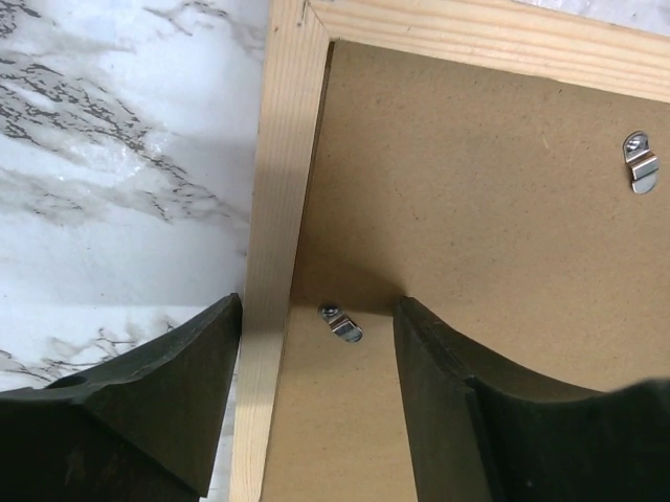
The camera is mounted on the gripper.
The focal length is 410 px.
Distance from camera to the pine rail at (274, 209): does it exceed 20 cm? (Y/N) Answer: N
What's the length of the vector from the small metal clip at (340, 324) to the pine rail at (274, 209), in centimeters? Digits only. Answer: 5.6
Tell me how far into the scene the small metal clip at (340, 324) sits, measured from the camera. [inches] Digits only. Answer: 6.4
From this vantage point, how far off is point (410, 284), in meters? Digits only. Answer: 0.157
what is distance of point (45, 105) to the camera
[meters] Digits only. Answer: 0.110
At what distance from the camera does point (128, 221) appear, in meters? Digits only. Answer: 0.132
